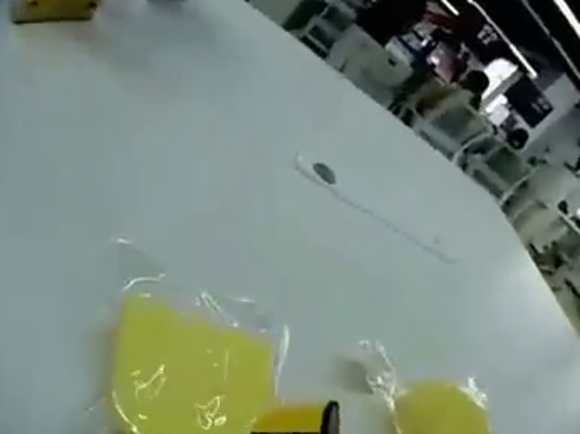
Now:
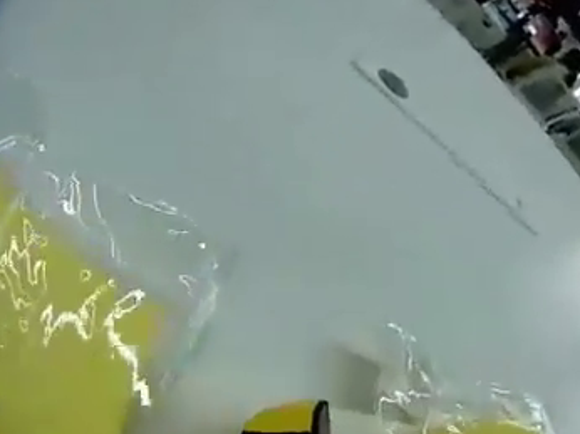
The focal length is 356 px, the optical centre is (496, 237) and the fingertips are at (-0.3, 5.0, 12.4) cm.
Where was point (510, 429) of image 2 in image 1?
[454, 388]
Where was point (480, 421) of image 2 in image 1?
[432, 383]
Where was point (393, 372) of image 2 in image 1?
[374, 368]
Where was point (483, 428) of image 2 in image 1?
[434, 387]
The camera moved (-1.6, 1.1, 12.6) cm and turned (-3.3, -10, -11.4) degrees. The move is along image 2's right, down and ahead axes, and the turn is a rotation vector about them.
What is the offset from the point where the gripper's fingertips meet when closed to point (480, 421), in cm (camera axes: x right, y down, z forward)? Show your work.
In image 1: (432, 383)
Lens distortion: large, but it has little effect on this depth
Corrected for the turn = (432, 383) rotated by (3.3, 10, 11.4) degrees = (471, 348)
Shift in y = 348 - 421 = -73 px
Pixels from centre = 348 - 237 = 111 px
Depth = (focal length · move down - pixels from centre · move ahead) / shift = (356 · 1.1 - 111 · 12.6) / (-73) = (391.6 - 1398.6) / (-73) = -1007 / (-73) = 13.8 cm
Right of the camera ≈ -0.7 cm
Down from the camera ≈ 7.9 cm
From the fingertips = (right, down, depth) - fingertips = (-0.7, 7.9, 13.8) - (-0.3, 5.0, 12.4) = (-0.4, 2.9, 1.4) cm
Between the fingers? no
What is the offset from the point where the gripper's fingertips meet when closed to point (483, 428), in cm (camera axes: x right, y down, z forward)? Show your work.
In image 1: (434, 387)
Lens distortion: large, but it has little effect on this depth
Corrected for the turn = (434, 387) rotated by (3.3, 10, 11.4) degrees = (472, 352)
Shift in y = 352 - 428 = -76 px
Pixels from centre = 352 - 237 = 115 px
Depth = (focal length · move down - pixels from centre · move ahead) / shift = (356 · 1.1 - 115 · 12.6) / (-76) = (391.6 - 1449) / (-76) = -1057.4 / (-76) = 13.9 cm
Right of the camera ≈ -0.5 cm
Down from the camera ≈ 8.3 cm
From the fingertips = (right, down, depth) - fingertips = (-0.5, 8.3, 13.9) - (-0.3, 5.0, 12.4) = (-0.2, 3.3, 1.5) cm
Between the fingers? no
